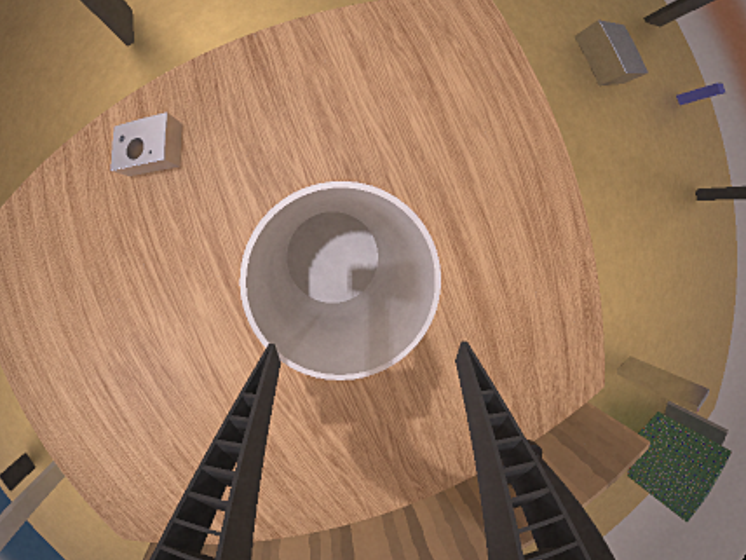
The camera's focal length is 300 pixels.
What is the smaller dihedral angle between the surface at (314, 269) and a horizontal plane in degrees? 0
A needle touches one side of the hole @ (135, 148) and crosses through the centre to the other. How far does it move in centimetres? 2.6
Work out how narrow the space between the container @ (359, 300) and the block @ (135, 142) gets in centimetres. 15.9
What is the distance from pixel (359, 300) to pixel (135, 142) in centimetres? 31.4
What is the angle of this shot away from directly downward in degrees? 13
